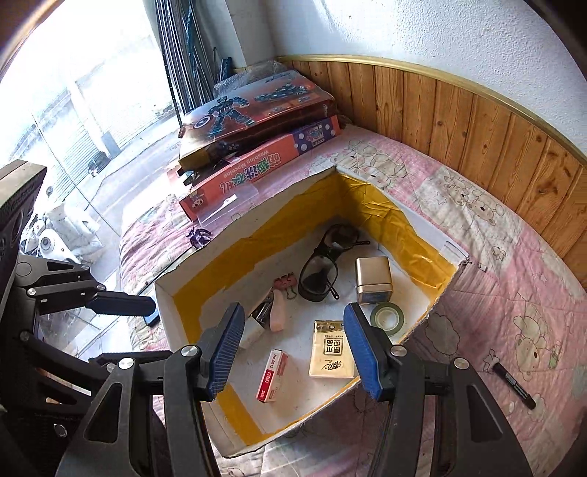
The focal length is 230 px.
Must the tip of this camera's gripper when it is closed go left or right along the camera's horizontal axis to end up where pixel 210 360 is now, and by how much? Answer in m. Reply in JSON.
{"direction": "left", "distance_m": 0.032}

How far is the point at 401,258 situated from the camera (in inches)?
11.84

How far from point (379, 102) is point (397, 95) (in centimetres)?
6.8

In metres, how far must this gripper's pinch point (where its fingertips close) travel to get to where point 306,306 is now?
0.196

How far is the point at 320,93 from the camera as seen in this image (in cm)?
51.2

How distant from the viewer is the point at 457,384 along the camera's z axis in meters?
0.052

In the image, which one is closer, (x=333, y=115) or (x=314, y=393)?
(x=314, y=393)

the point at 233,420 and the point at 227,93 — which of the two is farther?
the point at 227,93

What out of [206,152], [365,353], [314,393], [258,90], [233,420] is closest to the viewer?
[365,353]

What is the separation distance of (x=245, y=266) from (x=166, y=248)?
0.805 feet

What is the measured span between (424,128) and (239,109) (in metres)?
0.523

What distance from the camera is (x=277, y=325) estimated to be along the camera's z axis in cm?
29.2

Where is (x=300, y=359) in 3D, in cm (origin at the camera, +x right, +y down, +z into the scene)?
(1.0, 14.7, 27.5)

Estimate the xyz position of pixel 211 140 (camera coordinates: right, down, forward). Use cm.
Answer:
(-21.1, -27.8, 50.7)

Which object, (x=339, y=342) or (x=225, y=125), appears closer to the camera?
(x=339, y=342)

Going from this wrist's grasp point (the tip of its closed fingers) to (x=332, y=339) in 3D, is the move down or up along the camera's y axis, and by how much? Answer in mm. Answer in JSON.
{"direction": "down", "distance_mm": 74}

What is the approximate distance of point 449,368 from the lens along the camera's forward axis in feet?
0.204

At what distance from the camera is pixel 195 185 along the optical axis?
1.523 feet

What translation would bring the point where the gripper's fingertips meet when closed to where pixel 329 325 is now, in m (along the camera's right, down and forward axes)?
(0.044, 0.059, 0.140)

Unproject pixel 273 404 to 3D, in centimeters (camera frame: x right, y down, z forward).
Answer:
(-2.5, 20.2, 24.3)

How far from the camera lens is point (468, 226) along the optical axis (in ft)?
1.090

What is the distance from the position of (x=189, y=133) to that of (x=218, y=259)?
0.497 meters

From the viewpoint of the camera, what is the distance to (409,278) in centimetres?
30.5

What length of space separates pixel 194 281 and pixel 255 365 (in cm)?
14.3

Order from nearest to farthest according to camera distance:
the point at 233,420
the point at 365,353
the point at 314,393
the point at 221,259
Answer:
the point at 365,353
the point at 233,420
the point at 314,393
the point at 221,259

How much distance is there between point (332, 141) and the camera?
1.873 ft

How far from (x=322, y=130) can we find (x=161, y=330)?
0.600 metres
